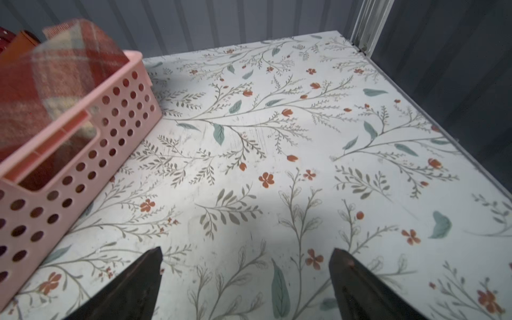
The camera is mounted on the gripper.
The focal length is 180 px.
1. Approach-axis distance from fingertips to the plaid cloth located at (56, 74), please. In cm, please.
Something like 14.3 centimeters.
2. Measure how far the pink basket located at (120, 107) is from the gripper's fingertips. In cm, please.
Estimated at 21.9 centimeters.
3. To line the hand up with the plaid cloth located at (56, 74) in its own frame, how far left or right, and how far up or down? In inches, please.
The gripper should go 8.2 inches left and 3.1 inches up.
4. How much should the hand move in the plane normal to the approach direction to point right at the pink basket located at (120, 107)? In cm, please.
Move 15.4 centimeters left and 4.4 centimeters up.
